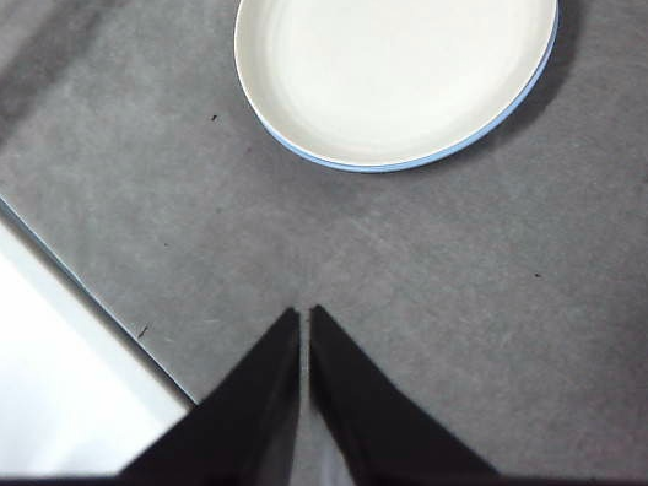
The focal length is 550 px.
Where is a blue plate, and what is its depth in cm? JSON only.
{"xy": [415, 160], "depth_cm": 31.7}
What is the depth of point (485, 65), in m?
0.338
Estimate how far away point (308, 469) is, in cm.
30.1
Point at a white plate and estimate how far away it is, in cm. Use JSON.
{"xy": [397, 22], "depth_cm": 37.4}
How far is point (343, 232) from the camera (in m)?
0.343
